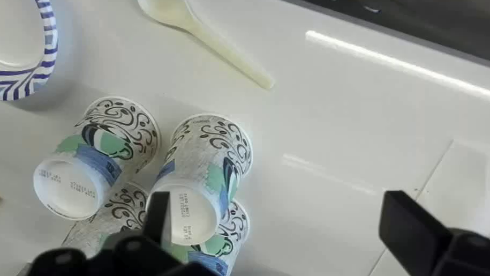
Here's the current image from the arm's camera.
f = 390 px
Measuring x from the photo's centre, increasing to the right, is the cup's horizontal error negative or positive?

negative

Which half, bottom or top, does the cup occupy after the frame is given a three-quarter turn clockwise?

bottom

